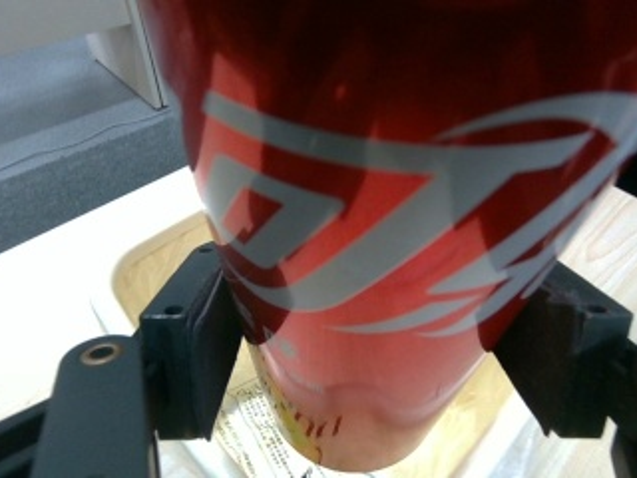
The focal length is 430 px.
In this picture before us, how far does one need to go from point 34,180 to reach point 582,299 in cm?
169.0

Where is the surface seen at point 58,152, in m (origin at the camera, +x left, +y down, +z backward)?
(0.918, -0.307, -1.535)

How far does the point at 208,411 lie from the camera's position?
78 millimetres

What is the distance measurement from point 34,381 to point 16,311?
0.219 ft

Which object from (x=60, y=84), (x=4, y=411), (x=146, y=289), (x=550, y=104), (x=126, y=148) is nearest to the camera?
(x=550, y=104)

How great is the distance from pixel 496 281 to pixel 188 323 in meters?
0.05

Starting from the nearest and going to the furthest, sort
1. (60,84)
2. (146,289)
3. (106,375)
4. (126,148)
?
(106,375)
(146,289)
(126,148)
(60,84)

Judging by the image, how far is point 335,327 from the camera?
66mm

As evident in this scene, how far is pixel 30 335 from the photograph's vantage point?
319 mm

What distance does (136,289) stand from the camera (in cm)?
19.2

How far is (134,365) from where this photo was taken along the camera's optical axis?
0.06 meters

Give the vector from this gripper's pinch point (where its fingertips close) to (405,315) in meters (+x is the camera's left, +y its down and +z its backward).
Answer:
(0.001, 0.005, 0.050)

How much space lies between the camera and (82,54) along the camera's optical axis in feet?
6.69

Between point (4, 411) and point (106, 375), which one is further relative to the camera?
point (4, 411)

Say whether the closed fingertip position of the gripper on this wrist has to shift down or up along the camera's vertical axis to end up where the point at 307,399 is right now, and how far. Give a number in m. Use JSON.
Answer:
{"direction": "down", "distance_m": 0.025}

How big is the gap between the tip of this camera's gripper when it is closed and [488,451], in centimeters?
7.8

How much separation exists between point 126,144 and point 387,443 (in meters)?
1.70

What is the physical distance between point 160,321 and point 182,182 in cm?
39.2

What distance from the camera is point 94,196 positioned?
1.39m

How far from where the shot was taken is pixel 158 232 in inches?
7.34

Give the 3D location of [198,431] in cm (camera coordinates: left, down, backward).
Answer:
(2.1, 3.4, -7.6)

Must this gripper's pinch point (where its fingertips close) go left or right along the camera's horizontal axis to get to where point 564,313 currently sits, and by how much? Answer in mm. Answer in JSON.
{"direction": "right", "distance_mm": 28}

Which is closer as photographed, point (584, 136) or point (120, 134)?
point (584, 136)

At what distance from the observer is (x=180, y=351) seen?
0.07 meters

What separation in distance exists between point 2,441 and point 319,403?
0.05 metres

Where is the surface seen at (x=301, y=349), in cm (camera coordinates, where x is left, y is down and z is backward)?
(0.3, 1.9, -7.3)

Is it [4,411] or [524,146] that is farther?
[4,411]
